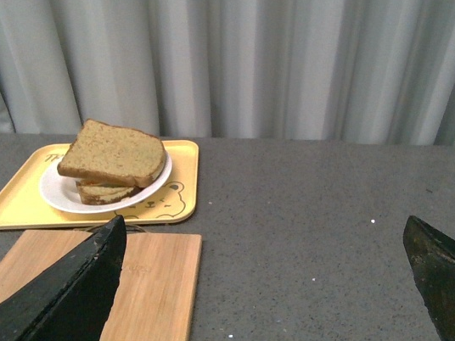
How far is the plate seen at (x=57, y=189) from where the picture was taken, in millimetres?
513 mm
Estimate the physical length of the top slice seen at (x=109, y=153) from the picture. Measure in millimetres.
140 mm
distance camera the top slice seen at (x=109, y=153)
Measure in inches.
20.0 in
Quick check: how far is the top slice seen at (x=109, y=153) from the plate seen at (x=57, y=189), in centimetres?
10.0 cm
